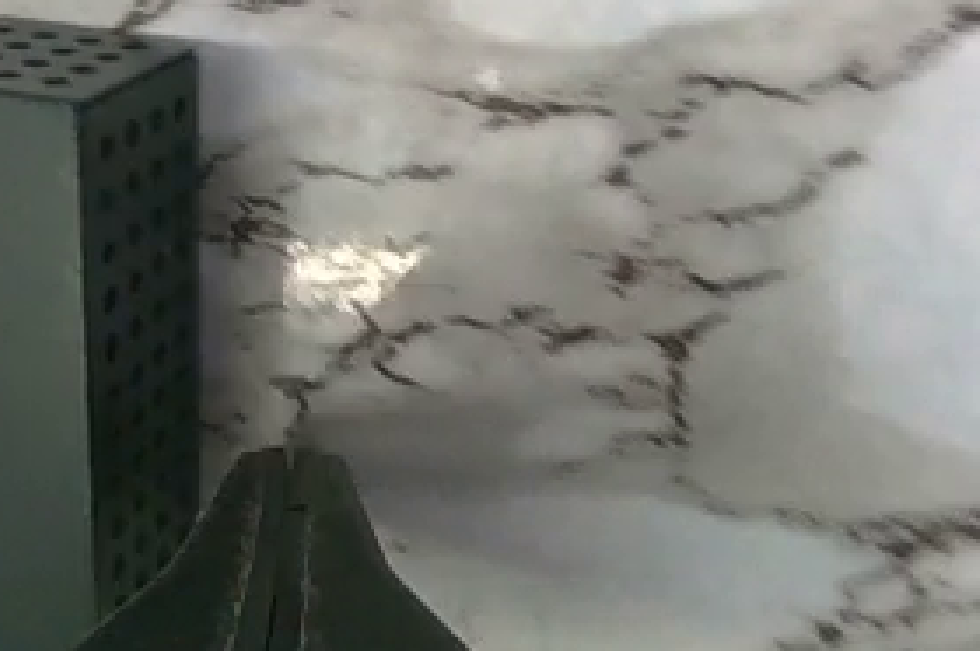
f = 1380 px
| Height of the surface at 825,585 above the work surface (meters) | 0.00 |
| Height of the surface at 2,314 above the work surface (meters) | 0.03 |
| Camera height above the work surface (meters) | 0.13 |
